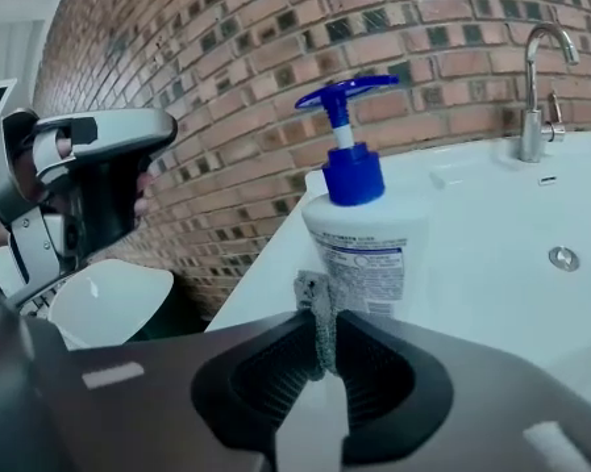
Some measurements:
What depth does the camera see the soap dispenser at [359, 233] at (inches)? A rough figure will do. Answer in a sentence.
The camera is 3 in from the soap dispenser at [359, 233].
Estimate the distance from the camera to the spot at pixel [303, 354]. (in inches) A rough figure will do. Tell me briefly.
Estimated at 4 in.
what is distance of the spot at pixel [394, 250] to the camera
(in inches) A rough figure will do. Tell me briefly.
3 in from the camera.
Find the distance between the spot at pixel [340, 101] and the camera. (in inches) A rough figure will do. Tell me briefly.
About 3 in.
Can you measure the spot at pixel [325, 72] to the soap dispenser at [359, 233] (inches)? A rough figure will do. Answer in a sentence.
My estimate is 16 in.
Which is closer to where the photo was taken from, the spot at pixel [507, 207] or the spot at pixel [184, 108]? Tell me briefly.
The spot at pixel [507, 207].
